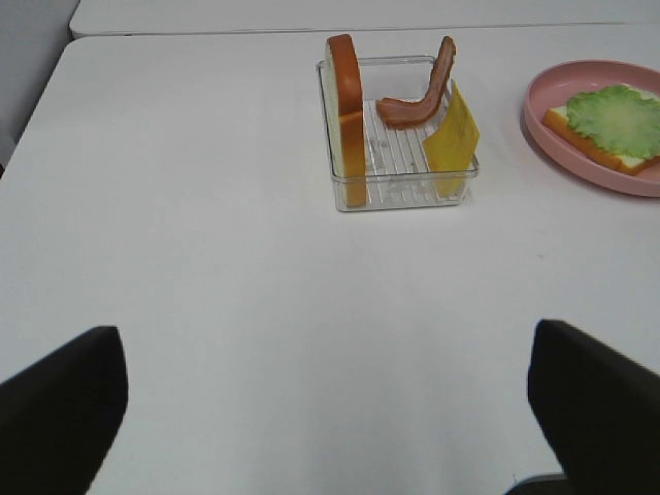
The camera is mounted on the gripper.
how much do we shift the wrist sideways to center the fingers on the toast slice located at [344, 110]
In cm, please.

right: 1.8

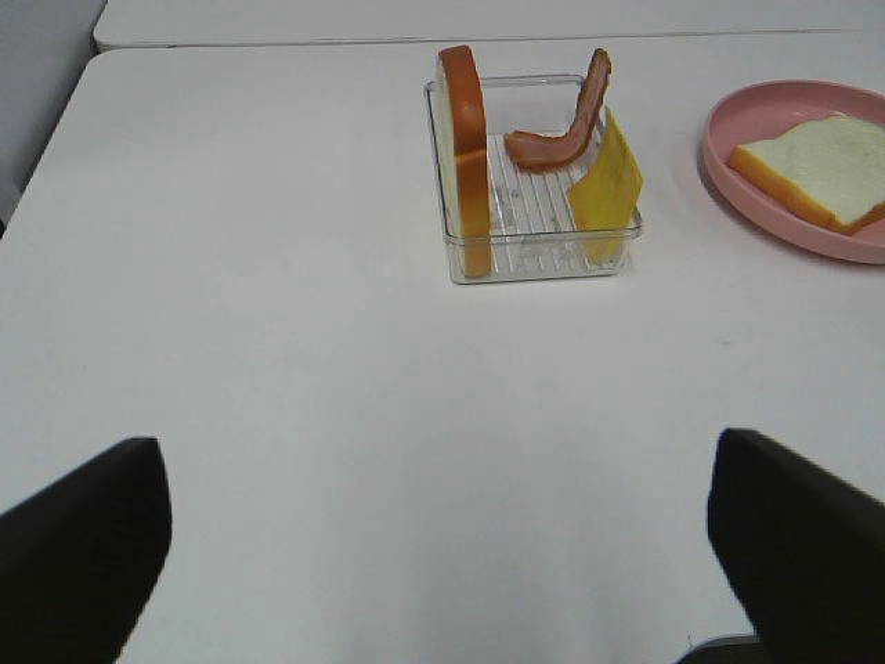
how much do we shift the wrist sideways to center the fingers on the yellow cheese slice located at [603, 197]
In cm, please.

right: 12.5

